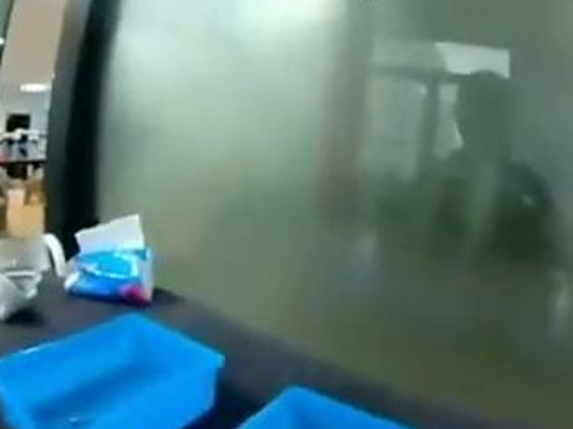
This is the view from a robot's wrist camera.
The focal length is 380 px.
<question>Looking from the camera, how much further away is the surface at column 363, row 132 than the surface at column 525, row 256?</question>
<answer>82 mm</answer>
<question>What's the depth of the surface at column 155, row 325 in this frame?</question>
<answer>326 mm</answer>
<question>Let me know the depth of the surface at column 559, row 85.</question>
<answer>268 mm</answer>
<question>Range to the surface at column 240, row 91?</question>
<answer>463 mm</answer>
<question>Tell me the distance from the camera to the surface at column 301, row 193.</question>
<answer>426 mm</answer>
